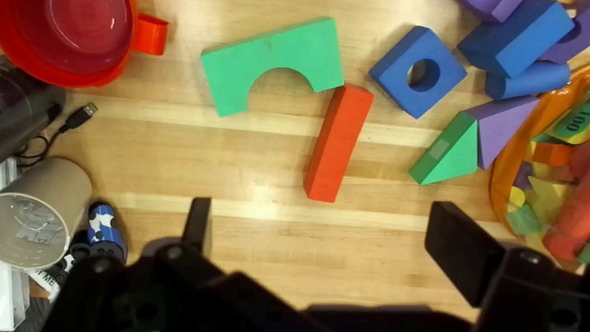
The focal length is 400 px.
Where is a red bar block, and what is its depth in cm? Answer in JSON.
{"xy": [338, 144], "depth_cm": 48.2}
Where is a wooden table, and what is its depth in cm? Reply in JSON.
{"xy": [145, 149], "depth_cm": 51.1}
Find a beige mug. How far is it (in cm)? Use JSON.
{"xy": [33, 213], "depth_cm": 48.1}
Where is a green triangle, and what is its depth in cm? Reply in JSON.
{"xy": [451, 152], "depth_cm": 49.7}
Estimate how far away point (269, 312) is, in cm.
8.4
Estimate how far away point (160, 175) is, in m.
0.527
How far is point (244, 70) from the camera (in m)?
0.439
